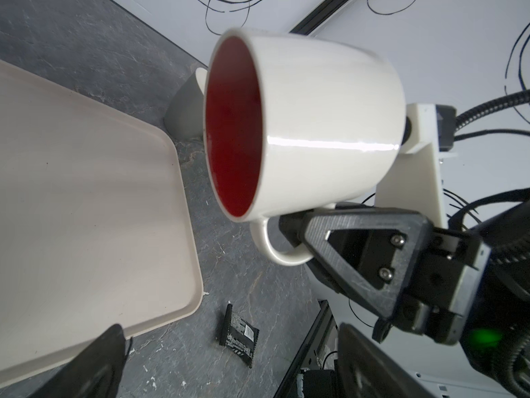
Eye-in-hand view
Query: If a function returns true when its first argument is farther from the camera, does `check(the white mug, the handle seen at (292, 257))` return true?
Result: No.
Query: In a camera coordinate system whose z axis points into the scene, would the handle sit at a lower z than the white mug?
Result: No.
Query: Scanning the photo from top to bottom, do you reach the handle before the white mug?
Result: No.
